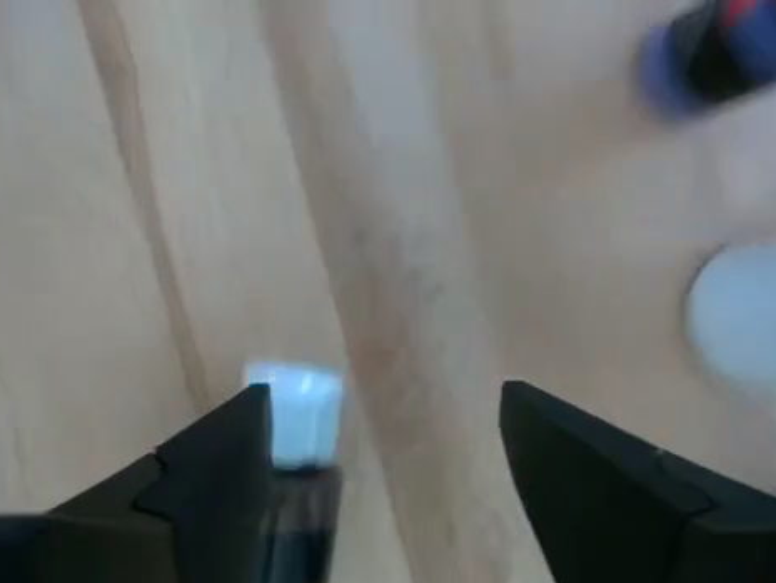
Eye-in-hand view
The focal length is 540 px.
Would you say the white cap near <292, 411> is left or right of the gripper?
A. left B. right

A

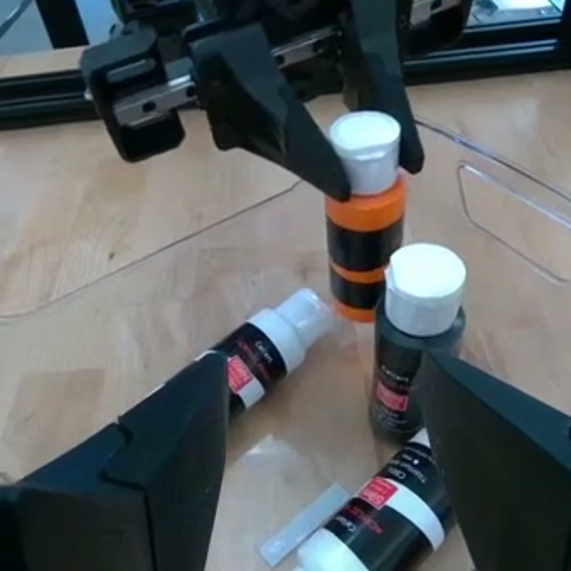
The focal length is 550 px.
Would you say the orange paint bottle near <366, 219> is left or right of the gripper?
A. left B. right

B

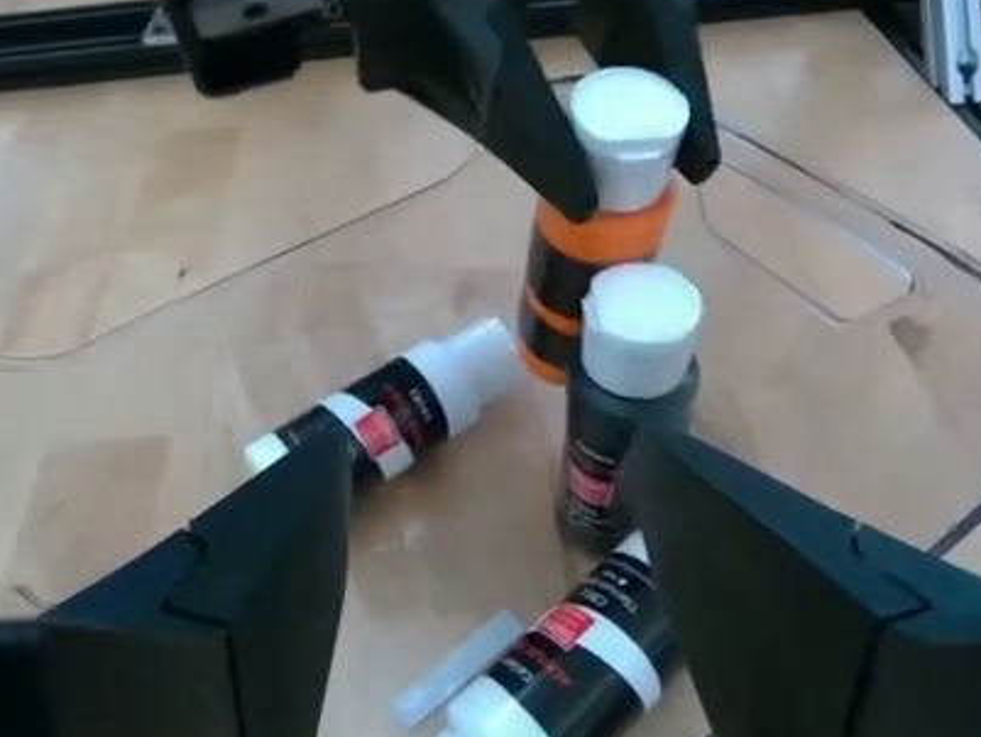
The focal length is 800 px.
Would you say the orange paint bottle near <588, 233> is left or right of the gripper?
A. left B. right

B

